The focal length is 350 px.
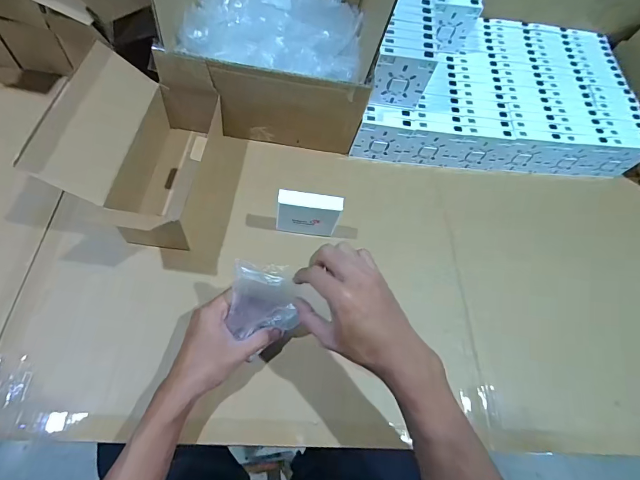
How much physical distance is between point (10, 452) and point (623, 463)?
1.92 metres

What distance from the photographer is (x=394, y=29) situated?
1.677 ft

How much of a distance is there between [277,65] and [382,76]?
157 millimetres

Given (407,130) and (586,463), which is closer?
(407,130)

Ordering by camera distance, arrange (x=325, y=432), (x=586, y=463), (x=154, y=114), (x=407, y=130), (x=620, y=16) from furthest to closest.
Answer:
(x=586, y=463)
(x=620, y=16)
(x=407, y=130)
(x=154, y=114)
(x=325, y=432)

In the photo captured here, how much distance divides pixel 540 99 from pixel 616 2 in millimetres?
316

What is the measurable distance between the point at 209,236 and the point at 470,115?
46.9 cm

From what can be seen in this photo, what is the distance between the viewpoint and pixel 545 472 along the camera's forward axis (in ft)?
3.86

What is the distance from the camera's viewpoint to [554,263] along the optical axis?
874mm

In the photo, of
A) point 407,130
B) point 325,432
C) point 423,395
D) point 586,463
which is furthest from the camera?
point 586,463

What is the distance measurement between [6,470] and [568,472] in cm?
162.6

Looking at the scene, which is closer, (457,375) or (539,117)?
(457,375)

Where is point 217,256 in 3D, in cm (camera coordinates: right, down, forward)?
(-14.7, 2.3, 49.6)

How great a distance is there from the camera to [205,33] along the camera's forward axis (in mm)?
468

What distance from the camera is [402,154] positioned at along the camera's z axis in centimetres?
61.2

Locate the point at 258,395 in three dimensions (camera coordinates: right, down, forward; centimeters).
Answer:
(-7.6, 18.6, 43.5)

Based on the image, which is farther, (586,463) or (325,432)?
(586,463)

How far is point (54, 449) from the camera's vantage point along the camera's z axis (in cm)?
98.9

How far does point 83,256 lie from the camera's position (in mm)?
461

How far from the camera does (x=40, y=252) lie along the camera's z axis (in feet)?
1.49

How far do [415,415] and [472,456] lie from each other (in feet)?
0.20

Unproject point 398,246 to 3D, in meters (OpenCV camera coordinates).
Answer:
(0.163, 0.010, 0.755)

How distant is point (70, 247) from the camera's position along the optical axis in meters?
0.46
